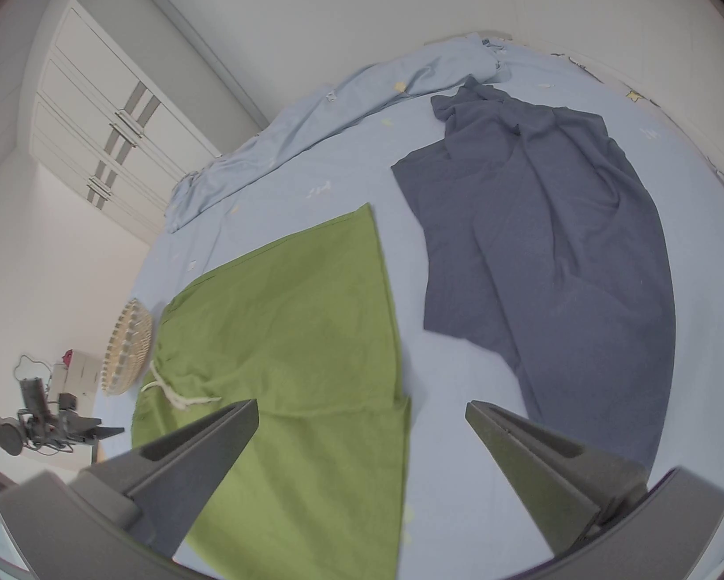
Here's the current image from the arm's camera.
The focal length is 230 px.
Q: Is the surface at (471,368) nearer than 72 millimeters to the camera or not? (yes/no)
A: no
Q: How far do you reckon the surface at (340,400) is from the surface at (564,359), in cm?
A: about 17.9 centimeters
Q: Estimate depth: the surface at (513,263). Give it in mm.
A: about 179 millimeters
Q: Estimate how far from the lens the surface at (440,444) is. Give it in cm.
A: about 14.9 centimeters
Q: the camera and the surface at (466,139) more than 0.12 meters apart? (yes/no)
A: yes
